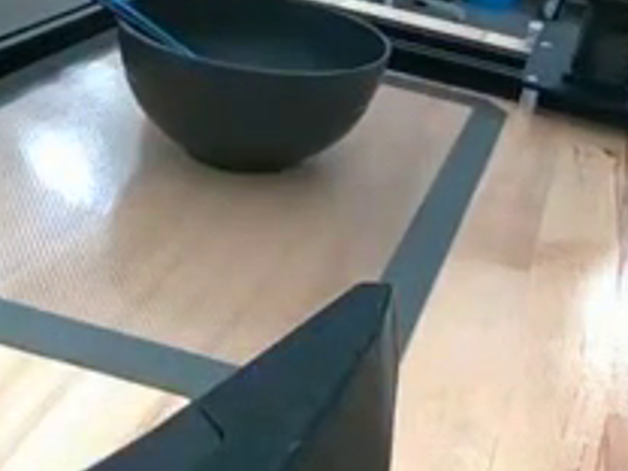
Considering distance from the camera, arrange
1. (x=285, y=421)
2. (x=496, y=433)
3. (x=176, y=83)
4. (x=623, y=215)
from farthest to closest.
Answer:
(x=623, y=215) > (x=176, y=83) > (x=496, y=433) > (x=285, y=421)

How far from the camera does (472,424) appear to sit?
38.1 centimetres

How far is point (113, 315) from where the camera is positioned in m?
0.42

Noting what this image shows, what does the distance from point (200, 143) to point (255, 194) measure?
3.9cm

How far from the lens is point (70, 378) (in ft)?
1.25

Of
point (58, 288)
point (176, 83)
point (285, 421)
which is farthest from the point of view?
point (176, 83)

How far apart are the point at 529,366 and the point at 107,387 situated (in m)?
0.17

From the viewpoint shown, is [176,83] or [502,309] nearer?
[502,309]

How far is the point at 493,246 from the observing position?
516 mm

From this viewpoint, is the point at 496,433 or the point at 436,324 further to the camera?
the point at 436,324

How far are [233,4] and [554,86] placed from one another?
252 millimetres

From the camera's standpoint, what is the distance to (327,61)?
24.28 inches

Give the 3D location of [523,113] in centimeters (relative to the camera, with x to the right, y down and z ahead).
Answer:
(15.8, -9.1, 71.6)

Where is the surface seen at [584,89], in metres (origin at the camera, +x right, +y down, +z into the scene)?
(0.207, -0.112, 0.722)

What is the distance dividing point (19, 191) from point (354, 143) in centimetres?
20.4

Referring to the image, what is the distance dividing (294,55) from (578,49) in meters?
0.23

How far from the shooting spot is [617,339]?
447 millimetres

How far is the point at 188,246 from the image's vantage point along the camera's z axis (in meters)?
0.48

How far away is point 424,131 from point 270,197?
16.2 cm

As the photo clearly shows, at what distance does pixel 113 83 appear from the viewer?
2.111 ft

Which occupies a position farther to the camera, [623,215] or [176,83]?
[623,215]

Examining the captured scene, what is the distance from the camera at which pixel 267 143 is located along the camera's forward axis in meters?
0.53

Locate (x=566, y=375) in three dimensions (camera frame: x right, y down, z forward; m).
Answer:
(0.109, 0.061, 0.416)
